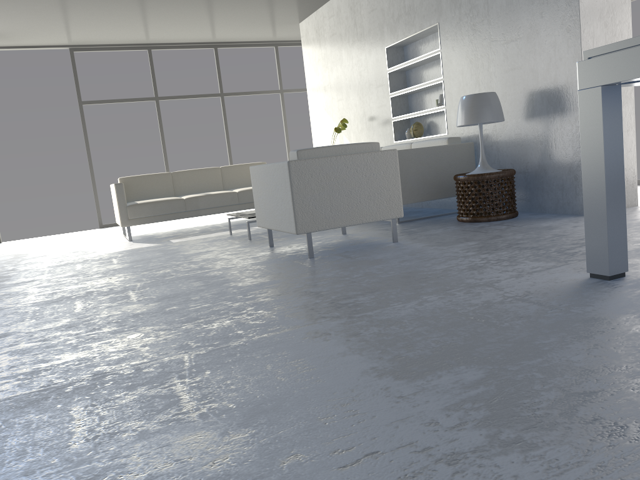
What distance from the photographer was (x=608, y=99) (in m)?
2.00

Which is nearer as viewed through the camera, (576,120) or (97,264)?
(576,120)

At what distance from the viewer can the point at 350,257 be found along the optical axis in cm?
323

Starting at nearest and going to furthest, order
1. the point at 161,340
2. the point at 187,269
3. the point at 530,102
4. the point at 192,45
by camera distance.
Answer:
the point at 161,340 < the point at 187,269 < the point at 530,102 < the point at 192,45

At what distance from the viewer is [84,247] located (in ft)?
18.0

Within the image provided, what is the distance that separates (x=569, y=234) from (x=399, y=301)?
1525mm

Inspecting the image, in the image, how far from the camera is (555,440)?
103 centimetres

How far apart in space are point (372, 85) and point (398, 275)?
4031 mm

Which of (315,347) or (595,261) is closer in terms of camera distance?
(315,347)

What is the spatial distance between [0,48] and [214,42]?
2.79 meters

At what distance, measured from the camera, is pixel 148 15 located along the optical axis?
651 cm

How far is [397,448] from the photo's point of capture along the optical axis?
1066mm

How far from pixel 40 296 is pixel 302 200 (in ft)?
5.16

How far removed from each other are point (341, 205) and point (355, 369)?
196cm

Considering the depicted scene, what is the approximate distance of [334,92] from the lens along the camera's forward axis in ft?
23.0

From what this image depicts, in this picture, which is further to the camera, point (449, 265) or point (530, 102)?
point (530, 102)

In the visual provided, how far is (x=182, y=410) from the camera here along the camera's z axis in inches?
53.3

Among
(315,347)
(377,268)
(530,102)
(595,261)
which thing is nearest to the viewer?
(315,347)

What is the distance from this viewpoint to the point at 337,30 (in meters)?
6.70

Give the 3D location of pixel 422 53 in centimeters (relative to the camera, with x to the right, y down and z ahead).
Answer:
(103, -187, 557)

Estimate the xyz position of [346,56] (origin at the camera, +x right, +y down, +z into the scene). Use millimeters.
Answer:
(316, -2181, 6590)

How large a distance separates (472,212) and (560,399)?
3.01 metres

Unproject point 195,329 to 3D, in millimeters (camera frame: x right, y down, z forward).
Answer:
(-462, 334, 2064)
